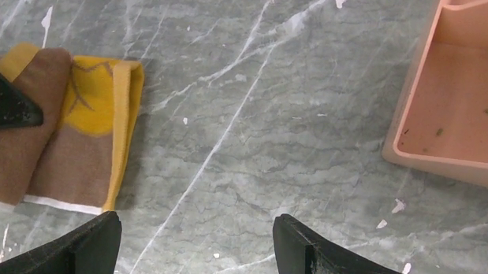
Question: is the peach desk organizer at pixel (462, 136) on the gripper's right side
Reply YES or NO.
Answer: YES

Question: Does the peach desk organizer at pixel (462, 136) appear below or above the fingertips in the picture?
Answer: above

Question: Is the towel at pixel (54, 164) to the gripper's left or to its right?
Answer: left

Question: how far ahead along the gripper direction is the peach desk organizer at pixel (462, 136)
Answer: 2.9 inches

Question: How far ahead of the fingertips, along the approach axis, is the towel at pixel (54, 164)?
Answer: 4.7 inches

